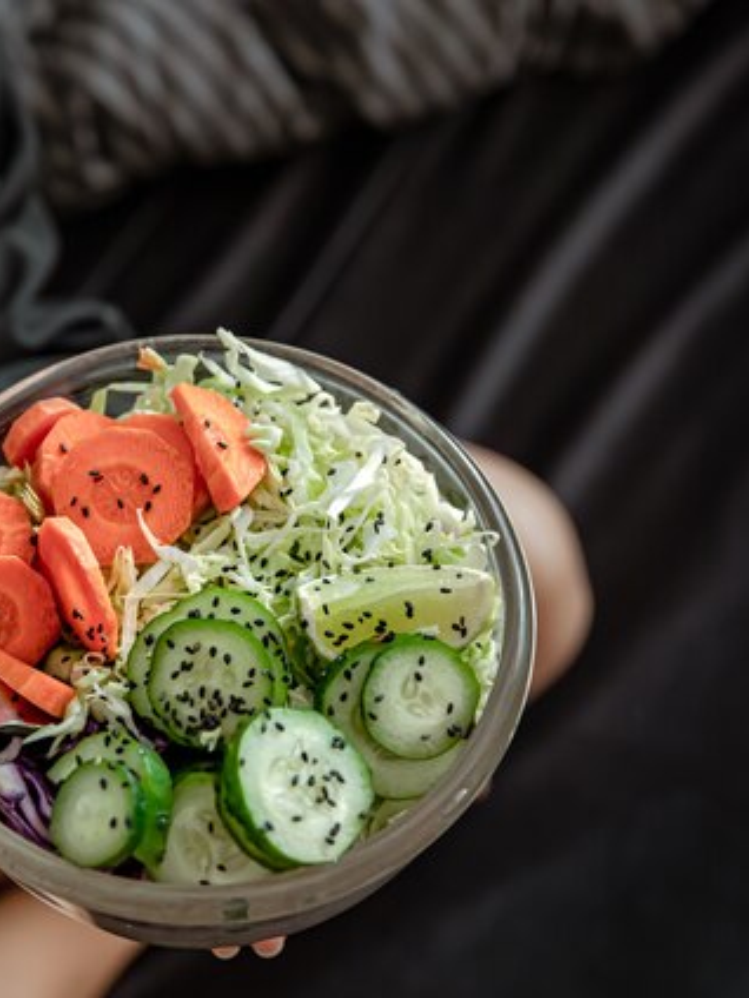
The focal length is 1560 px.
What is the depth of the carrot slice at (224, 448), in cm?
76.9
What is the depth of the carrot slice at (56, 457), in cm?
78.7
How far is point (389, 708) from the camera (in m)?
0.724
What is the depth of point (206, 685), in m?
0.708
